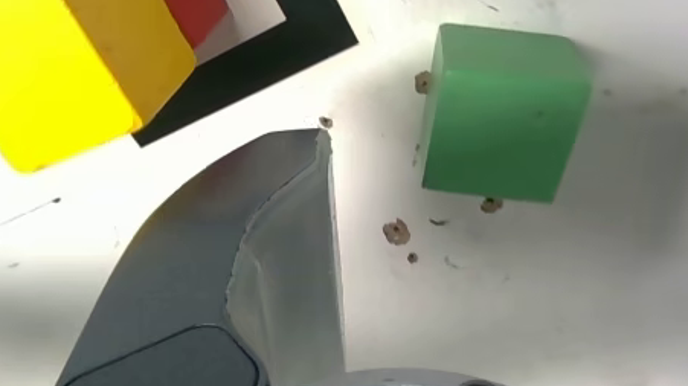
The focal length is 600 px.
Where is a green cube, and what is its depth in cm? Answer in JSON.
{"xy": [508, 90], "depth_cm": 16.1}
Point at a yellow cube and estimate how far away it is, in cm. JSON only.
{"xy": [69, 55], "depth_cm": 12.8}
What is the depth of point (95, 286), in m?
0.284
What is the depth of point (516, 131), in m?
0.167
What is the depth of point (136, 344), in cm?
7.4
